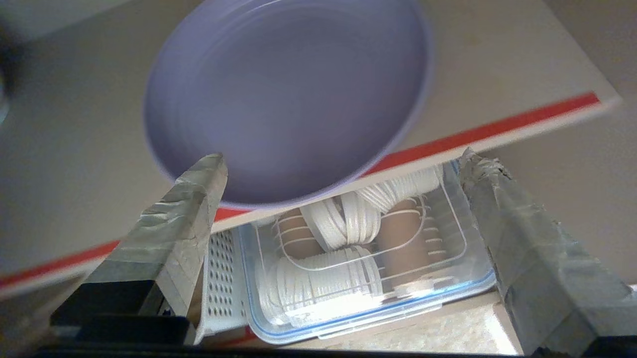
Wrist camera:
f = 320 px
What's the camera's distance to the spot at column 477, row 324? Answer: 0.591 m from the camera.
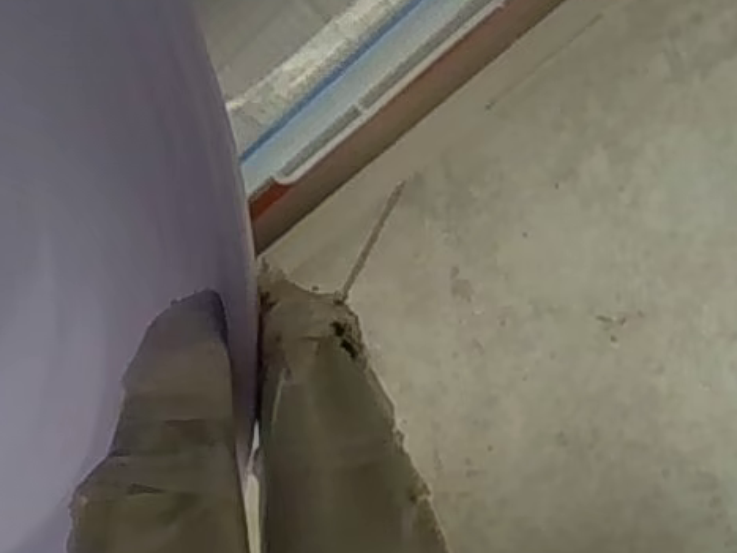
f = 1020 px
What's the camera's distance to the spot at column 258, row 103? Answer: 0.388 m from the camera.
